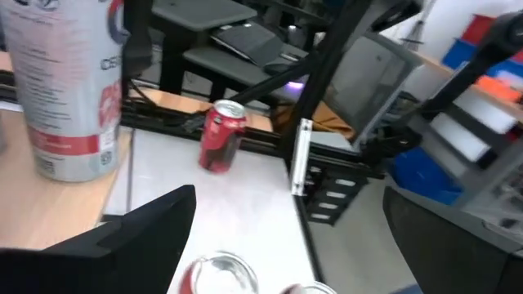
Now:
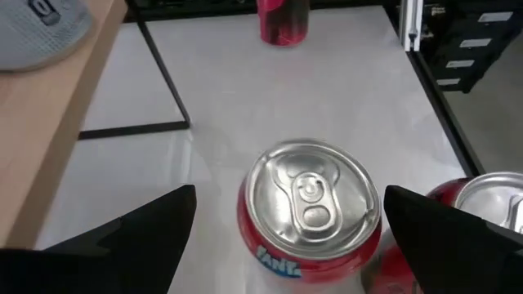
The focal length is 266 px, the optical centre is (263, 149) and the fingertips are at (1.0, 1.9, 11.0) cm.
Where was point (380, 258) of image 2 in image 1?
out of view
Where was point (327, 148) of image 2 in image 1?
[237, 258]
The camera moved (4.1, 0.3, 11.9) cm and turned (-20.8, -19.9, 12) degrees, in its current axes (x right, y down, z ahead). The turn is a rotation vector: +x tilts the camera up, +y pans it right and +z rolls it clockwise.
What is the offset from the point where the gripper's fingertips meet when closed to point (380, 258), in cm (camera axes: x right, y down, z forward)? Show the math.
Same point in image 1: out of view, so can't triangulate
Estimated depth ≈ 16.0 cm
Right of the camera = (x - centre x) × depth / focal length = (380 - 263) × 16.0 / 266 = 7.0 cm
Down from the camera = (y - centre y) × depth / focal length = (258 - 149) × 16.0 / 266 = 6.6 cm
Offset = (right, down, depth) - fingertips = (7.0, 6.6, 16.0) - (1.0, 1.9, 11.0) = (6.0, 4.7, 5.0) cm
Between the fingers? no
